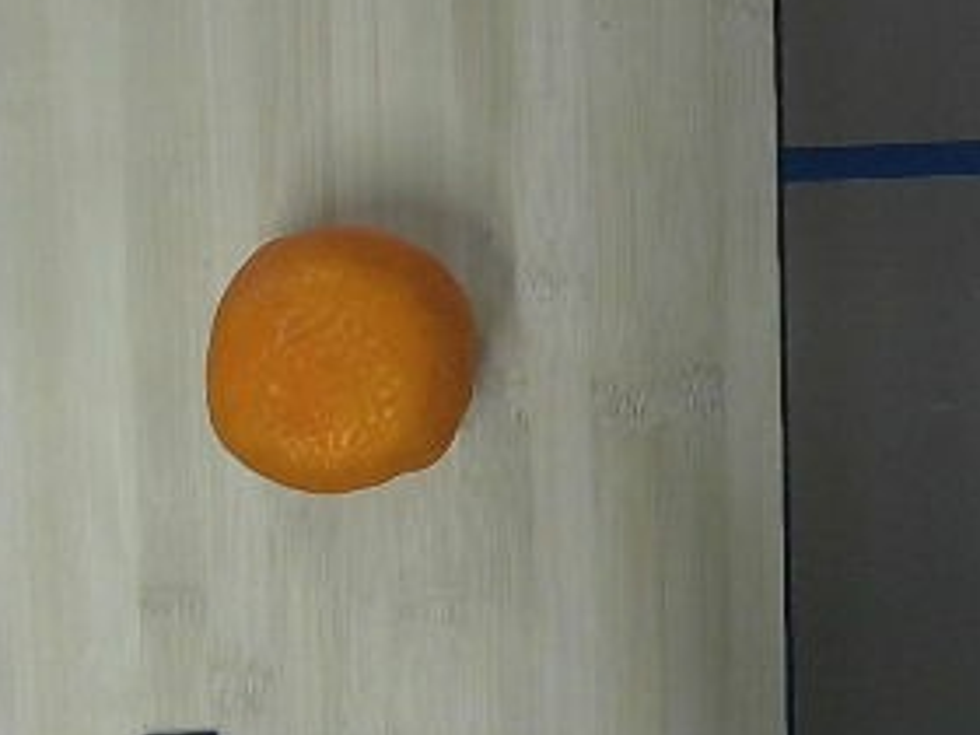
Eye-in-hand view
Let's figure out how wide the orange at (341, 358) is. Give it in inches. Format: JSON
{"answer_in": 2.7}

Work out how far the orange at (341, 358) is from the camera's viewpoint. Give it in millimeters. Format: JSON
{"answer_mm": 413}

